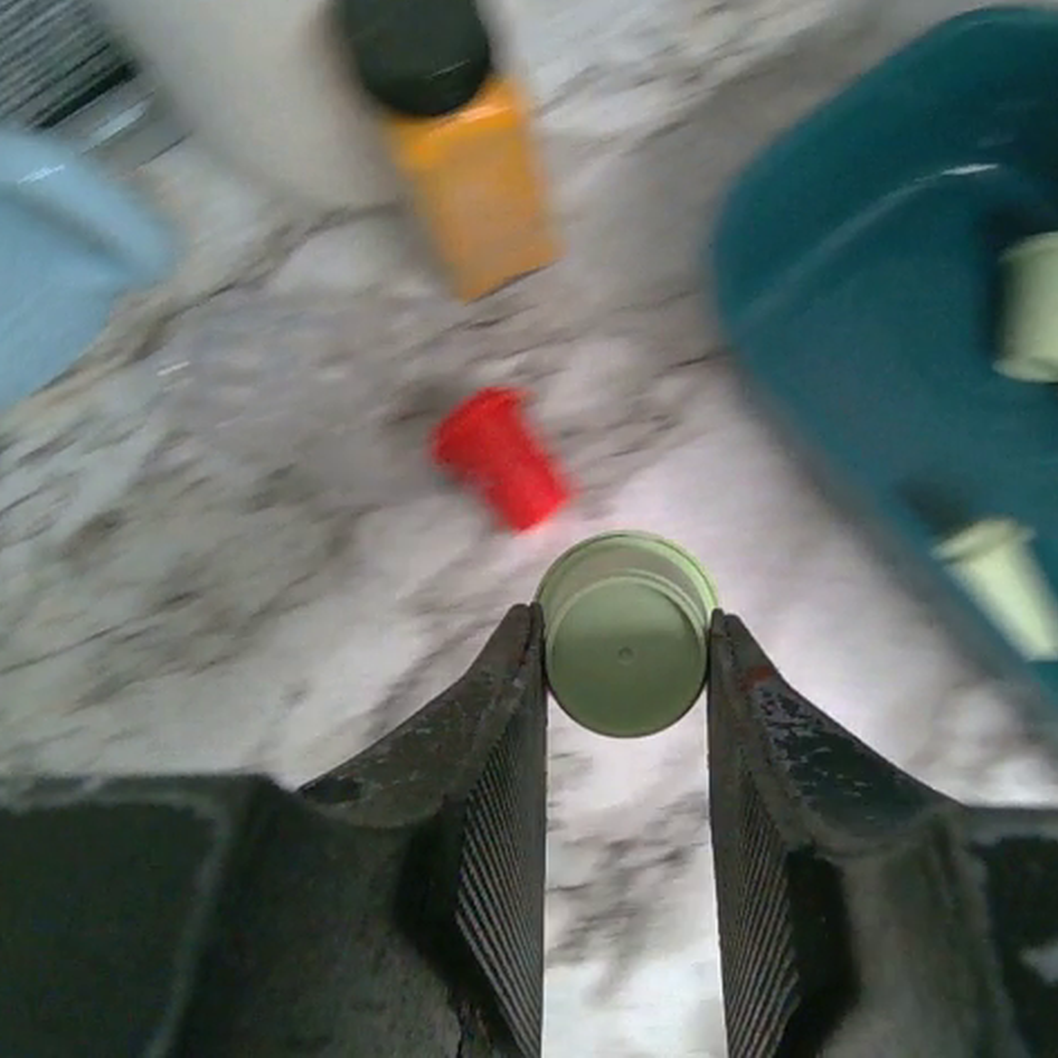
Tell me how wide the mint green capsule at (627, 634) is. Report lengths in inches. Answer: ~0.9 inches
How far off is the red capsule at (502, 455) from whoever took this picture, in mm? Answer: ~272 millimetres
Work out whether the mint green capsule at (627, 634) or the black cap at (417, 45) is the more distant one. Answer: the black cap
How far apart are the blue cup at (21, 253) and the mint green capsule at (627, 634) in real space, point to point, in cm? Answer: ~25.6 centimetres
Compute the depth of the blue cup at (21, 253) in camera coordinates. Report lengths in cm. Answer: ~26.9 centimetres
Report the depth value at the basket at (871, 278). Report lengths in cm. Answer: ~31.3 centimetres
